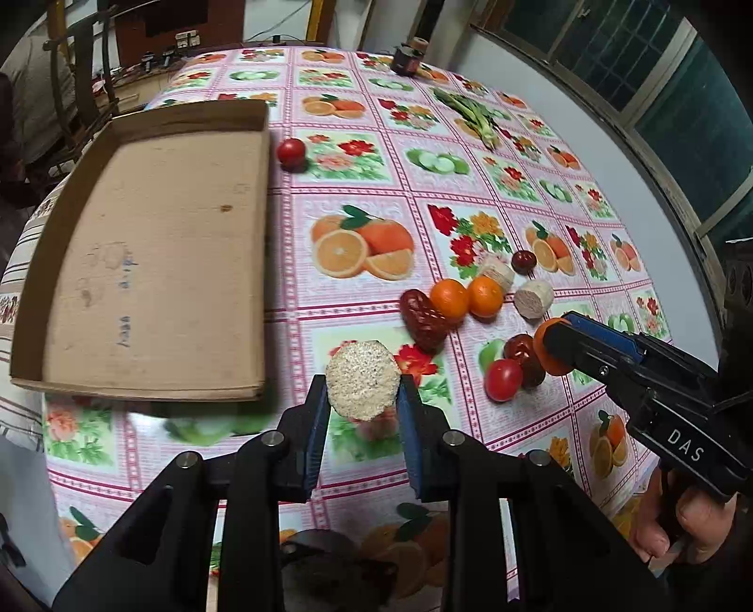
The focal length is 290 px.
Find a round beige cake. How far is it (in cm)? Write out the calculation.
Position in the image: (362, 373)
Edge pixels: (358, 341), (369, 420)
Size in the image = √((369 − 358)² + (420 − 341)²) = 80 px
True size ≈ 3.3 cm
Depth = focal length × true size ÷ size in the image = 290 × 3.3 ÷ 80 = 12.0 cm
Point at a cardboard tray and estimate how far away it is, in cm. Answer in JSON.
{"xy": [142, 298], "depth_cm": 16.9}
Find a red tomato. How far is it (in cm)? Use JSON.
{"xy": [503, 379], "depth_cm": 19.5}
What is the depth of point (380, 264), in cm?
23.6
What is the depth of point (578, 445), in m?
0.206
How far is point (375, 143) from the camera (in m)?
0.309
